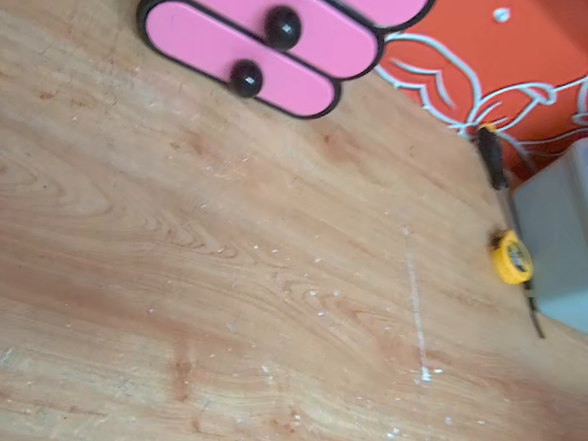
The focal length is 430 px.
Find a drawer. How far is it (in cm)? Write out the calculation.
Pixel: (183, 32)
Opposite edges: (139, 7), (329, 111)
Size in pixels = √((329 − 139)² + (111 − 7)²) = 217 px
Physical size ≈ 19.1 cm
Distance from the camera = focal length × physical size / size in pixels = 430 × 19.1 / 217 = 37.8 cm
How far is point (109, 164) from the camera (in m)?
0.318
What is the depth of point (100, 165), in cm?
31.4
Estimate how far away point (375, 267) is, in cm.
43.5
